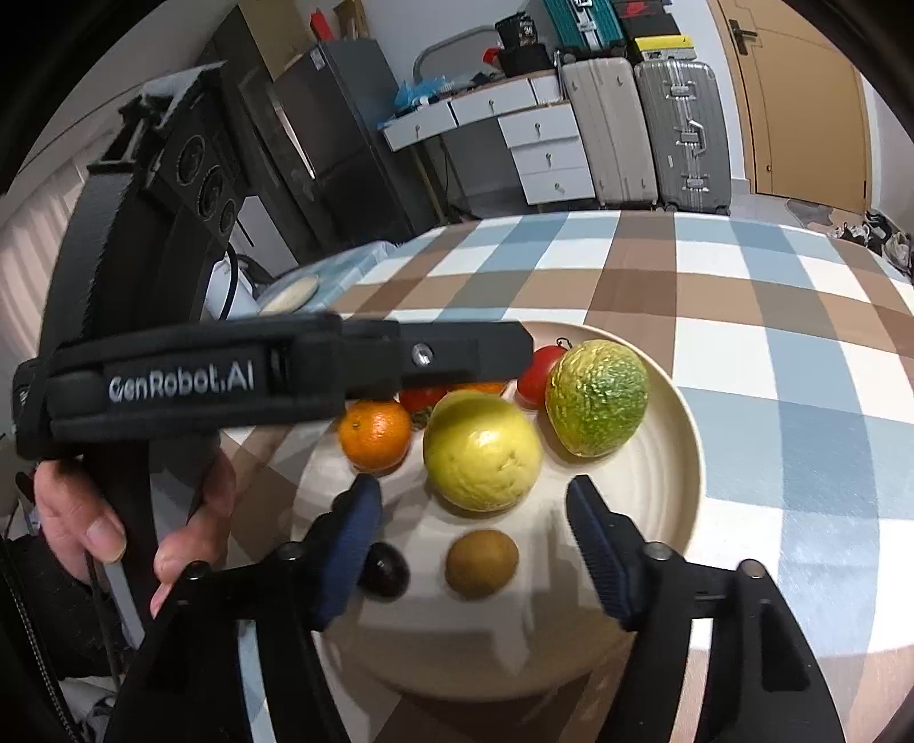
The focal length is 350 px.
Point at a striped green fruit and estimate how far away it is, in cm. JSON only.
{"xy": [598, 385], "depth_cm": 13.4}
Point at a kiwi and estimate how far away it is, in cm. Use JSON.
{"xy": [480, 563], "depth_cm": 12.5}
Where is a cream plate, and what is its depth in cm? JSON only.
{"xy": [541, 633], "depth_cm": 11.1}
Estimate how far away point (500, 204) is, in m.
1.952
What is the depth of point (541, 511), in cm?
15.1
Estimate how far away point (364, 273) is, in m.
0.840
